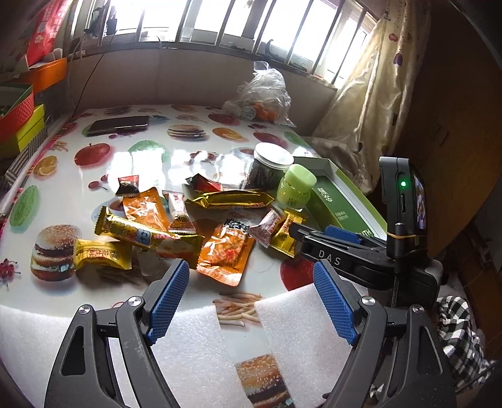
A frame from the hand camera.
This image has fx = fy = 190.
Which side of the dark phone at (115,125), right or left in the camera view, faces away from the green jar?

left

If a bug swapped left and right in a detector, which object would it wrongly call the right one, the dark phone or the green jar?

the dark phone

Starting a slow downward pan at the top of the picture, which would a viewer see before the other: the orange pouch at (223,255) or the dark phone?

the dark phone

In a NumPy image array indexed as img[row, col] with row 0 at the top, is the row index of the dark phone larger than that of the orange pouch?

no

